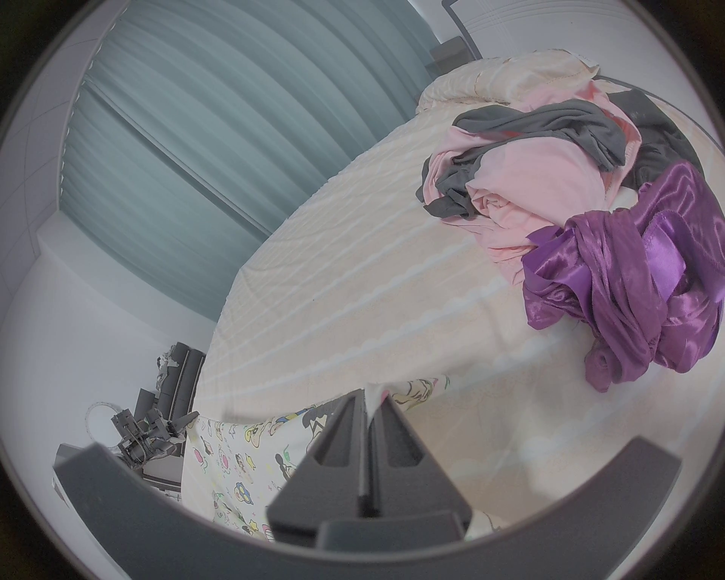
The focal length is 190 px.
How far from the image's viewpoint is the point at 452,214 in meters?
0.236

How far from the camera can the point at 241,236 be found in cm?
136.1

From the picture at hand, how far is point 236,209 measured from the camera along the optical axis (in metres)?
1.204

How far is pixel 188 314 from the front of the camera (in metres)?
1.879

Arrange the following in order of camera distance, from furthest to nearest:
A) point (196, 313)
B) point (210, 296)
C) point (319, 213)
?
point (196, 313), point (210, 296), point (319, 213)

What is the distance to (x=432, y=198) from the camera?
27.8cm

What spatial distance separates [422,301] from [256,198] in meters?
1.408

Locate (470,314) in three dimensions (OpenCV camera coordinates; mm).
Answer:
(113, 25, 187)

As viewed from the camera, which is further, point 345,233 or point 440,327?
point 345,233

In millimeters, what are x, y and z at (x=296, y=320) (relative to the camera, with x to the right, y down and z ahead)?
(-138, 64, 398)

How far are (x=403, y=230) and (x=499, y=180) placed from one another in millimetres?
188

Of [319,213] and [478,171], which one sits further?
[319,213]

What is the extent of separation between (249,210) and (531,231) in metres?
1.546

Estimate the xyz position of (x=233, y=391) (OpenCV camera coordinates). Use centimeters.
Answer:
(-34.9, 27.4, 43.5)

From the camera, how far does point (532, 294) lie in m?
0.128

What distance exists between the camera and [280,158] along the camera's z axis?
1.020m

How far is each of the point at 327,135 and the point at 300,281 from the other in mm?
1020

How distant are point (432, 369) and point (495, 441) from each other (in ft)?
0.293

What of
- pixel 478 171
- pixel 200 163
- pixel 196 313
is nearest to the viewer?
pixel 478 171

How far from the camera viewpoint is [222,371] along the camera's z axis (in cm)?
55.6

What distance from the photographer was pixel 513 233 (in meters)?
0.163

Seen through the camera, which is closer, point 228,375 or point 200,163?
point 228,375

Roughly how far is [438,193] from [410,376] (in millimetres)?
256
